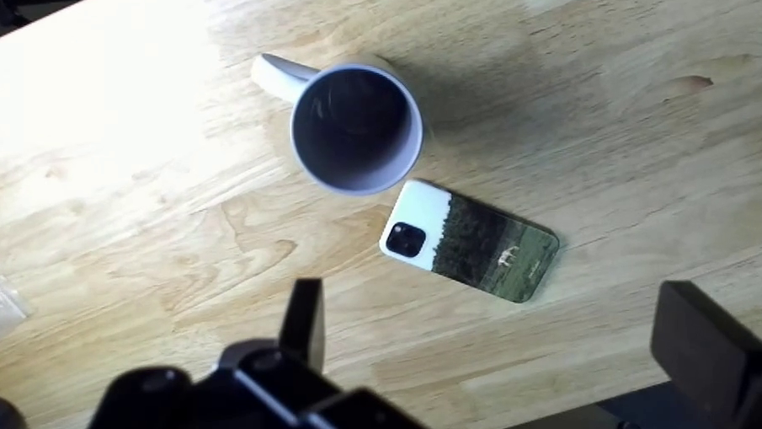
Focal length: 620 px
### Is the phone small enough across to fit a 20 cm opening?
(A) No (B) Yes
B

### wondering how long the phone is
(A) 26 cm (B) 15 cm
B

### depth from camera for the mug
(A) 18 cm (B) 51 cm (C) 36 cm (D) 25 cm
B

### How much distance lies between the mug seen at column 357, row 128 and the phone seen at column 470, row 241, point to point?
(A) 10 cm (B) 14 cm
B

